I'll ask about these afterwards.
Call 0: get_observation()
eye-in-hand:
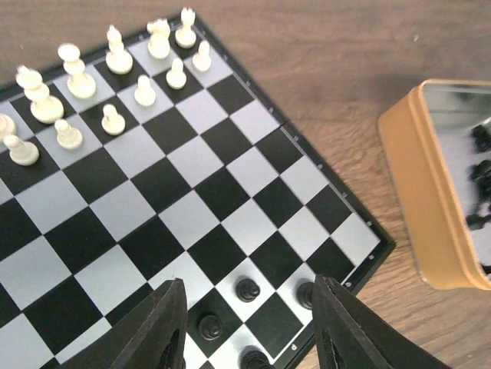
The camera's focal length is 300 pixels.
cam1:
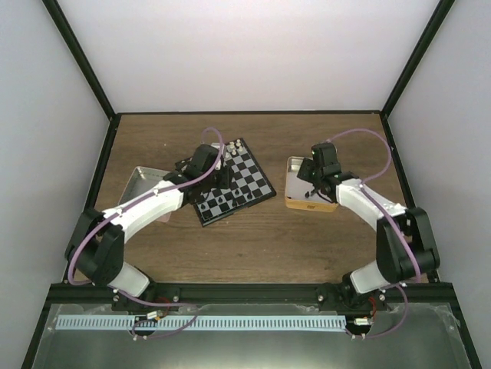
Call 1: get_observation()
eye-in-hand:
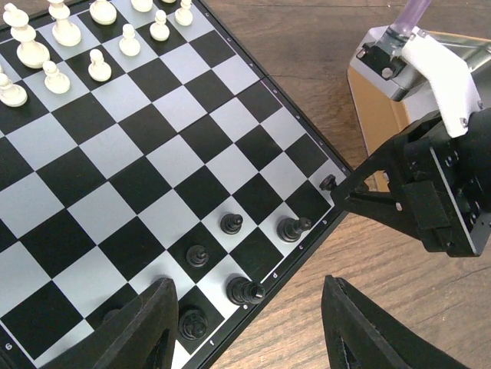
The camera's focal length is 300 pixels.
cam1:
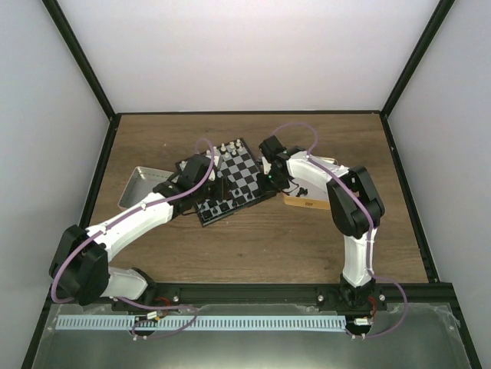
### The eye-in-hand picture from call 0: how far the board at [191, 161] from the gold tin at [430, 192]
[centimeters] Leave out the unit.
20.1

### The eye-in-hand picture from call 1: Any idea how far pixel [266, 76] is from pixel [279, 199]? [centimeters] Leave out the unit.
11.9

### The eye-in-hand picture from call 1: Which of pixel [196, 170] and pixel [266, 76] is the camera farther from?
pixel [266, 76]

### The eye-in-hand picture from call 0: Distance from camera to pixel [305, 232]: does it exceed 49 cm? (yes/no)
No.

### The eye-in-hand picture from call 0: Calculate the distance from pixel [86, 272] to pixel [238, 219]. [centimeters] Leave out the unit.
10.6

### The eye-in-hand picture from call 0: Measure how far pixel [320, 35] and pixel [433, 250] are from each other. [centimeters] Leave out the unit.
24.9

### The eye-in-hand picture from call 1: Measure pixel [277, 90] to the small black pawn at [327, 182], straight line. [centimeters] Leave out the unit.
9.7

